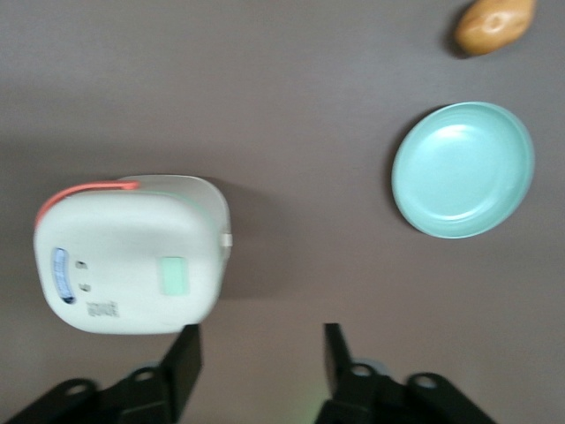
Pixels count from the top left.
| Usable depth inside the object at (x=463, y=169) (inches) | 0.6 |
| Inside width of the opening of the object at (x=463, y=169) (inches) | 7.5 |
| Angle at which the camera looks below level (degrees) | 75 |
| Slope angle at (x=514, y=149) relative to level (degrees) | 23 |
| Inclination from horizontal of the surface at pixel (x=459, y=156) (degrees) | 1 |
